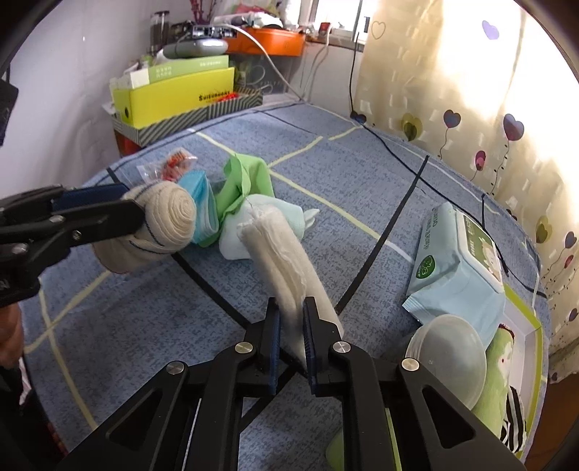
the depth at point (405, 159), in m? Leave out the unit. 0.383
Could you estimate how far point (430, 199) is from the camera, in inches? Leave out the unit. 11.7
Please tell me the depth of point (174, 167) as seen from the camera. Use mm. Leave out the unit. 222
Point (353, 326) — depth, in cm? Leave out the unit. 16.3
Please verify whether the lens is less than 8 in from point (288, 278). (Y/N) Y
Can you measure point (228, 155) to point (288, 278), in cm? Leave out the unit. 24.3
